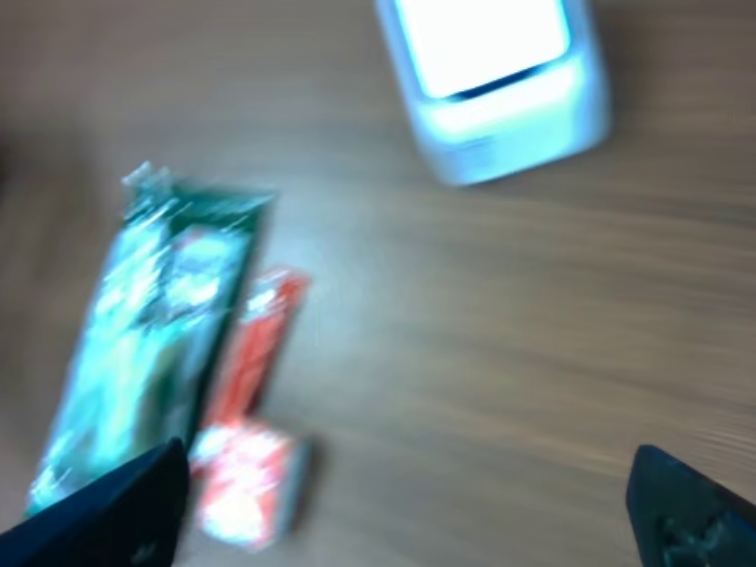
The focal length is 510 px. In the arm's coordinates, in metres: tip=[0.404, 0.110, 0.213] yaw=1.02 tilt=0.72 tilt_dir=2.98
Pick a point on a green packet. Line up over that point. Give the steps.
Green packet: pixel (183, 246)
Where the gripper would land: (526, 422)
Offset right in the picture ≈ -0.264 m
Offset up in the picture ≈ 0.130 m
Picture right, in the arm's axes = (cos(yaw), sin(yaw)) = (cos(1.02), sin(1.02)) = (0.523, 0.852)
Picture up, in the arm's axes = (-sin(yaw), cos(yaw)) = (-0.852, 0.523)
Move = offset right × picture right + offset up × picture up = -0.264 × (0.523, 0.852) + 0.130 × (-0.852, 0.523) = (-0.249, -0.157) m
Target = tip + move = (0.404, 0.110) + (-0.249, -0.157) = (0.155, -0.047) m
Distance to move = √((-0.249)² + (-0.157)²) = 0.294 m
Lined up already (within 0.02 m)? 0.294 ≥ 0.02, so no
